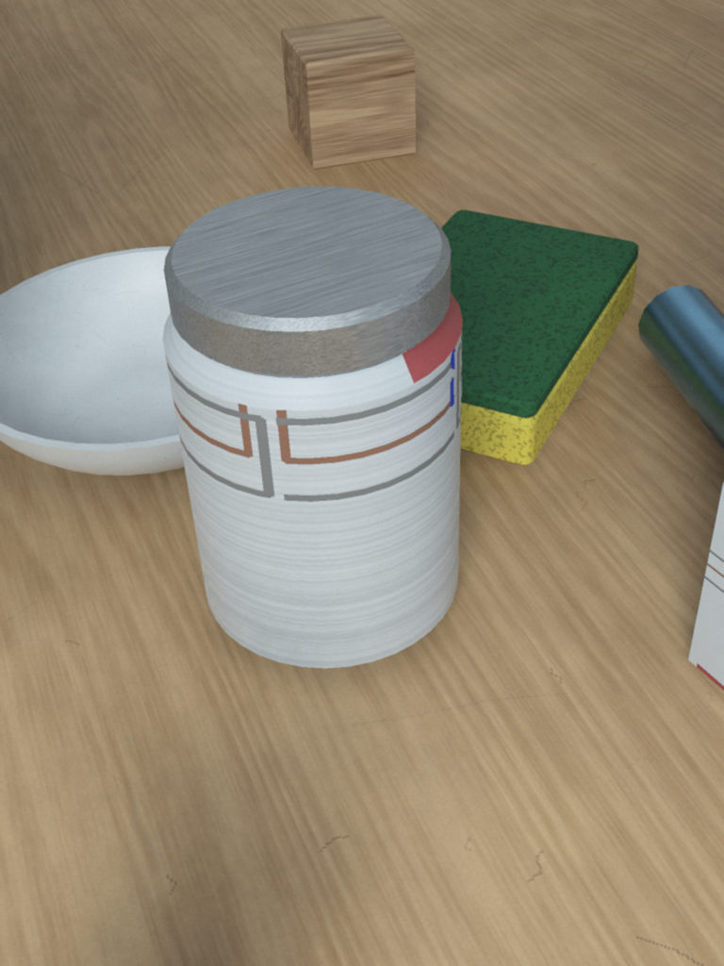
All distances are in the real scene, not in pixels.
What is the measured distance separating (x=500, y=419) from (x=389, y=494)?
0.332 feet

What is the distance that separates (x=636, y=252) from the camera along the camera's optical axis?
432 mm

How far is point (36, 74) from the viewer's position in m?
0.66

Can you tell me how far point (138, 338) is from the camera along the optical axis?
0.43m

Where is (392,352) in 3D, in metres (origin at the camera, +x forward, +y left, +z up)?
(0.257, -0.007, 0.028)

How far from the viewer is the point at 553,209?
511 mm

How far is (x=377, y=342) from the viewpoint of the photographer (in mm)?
253

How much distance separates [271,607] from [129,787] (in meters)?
0.06

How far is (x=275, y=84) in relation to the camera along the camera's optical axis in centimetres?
63.4

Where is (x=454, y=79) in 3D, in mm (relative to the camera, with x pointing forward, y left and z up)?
(629, -49, 212)

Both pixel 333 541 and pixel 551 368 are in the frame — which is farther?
pixel 551 368

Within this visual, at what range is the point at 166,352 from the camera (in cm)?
27.5

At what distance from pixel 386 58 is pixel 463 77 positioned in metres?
0.12

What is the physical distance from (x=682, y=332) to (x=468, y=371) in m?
0.07

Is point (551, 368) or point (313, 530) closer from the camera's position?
point (313, 530)

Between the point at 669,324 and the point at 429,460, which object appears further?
the point at 669,324

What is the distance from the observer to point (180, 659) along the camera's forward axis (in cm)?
32.0
